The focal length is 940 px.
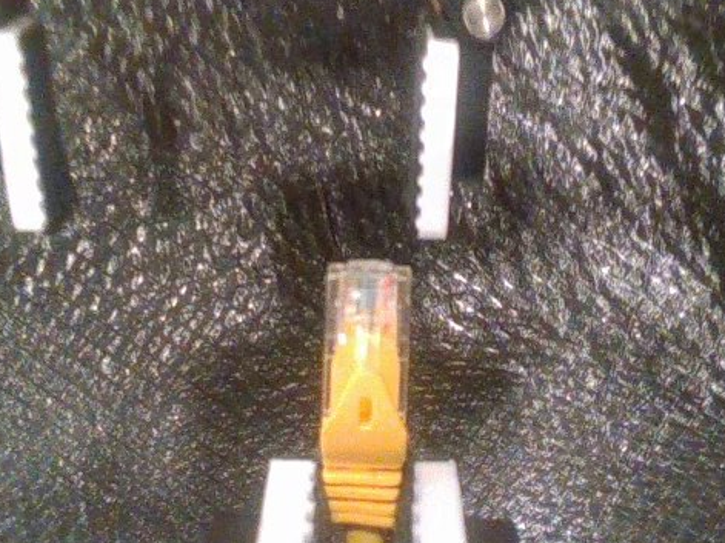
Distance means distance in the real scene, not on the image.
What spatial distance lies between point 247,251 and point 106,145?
77mm

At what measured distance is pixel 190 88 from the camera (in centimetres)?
41.1

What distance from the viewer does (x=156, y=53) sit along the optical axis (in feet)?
1.355

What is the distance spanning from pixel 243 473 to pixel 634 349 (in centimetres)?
17.1

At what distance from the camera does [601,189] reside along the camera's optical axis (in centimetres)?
40.0

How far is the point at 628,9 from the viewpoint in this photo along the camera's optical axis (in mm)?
410

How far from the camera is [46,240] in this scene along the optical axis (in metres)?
0.404

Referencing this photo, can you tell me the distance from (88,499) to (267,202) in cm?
14.4

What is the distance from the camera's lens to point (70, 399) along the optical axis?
1.300 ft

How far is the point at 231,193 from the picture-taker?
1.327 feet

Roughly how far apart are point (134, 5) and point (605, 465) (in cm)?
28.2

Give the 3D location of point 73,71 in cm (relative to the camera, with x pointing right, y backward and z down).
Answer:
(-12.6, -41.2, -8.7)

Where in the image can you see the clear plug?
[368,316]

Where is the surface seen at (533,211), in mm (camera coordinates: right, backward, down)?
(73, -400, -26)

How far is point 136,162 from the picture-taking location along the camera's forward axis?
16.02 inches
